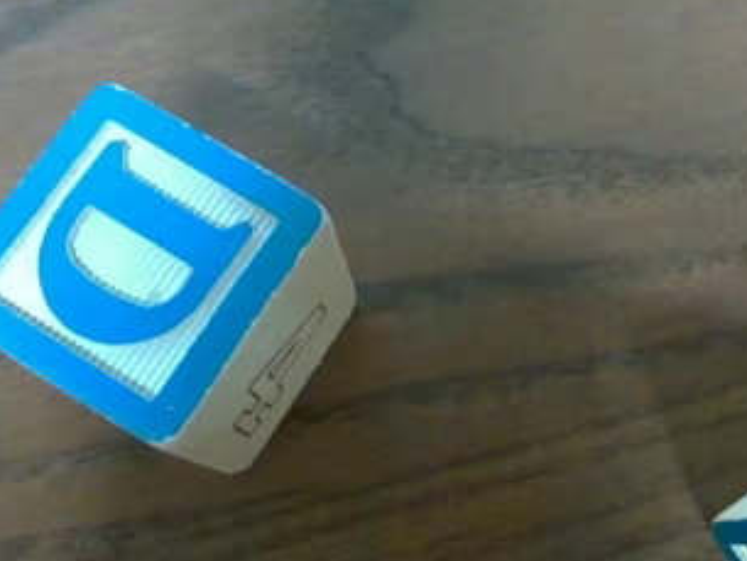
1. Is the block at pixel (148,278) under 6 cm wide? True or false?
true
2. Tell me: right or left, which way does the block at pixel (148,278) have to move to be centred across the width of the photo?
right
